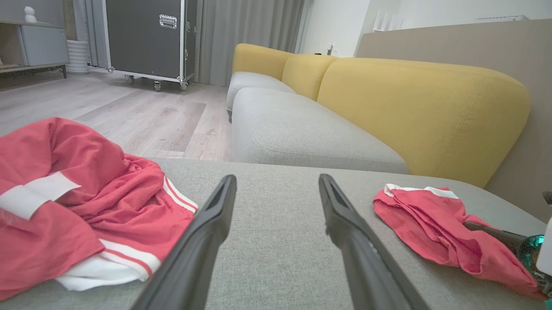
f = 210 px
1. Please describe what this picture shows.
A two-jawed gripper is positioned over a grey upholstered surface with red and white fabric items on either side, with a yellow and grey sofa and a black wheeled case in the background.
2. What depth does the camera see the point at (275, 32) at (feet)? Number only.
10.4
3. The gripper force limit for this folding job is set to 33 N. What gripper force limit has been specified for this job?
33 N
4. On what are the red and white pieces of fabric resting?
On a grey upholstered surface
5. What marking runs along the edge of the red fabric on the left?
White and red stripes
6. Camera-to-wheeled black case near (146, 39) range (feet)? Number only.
6.6
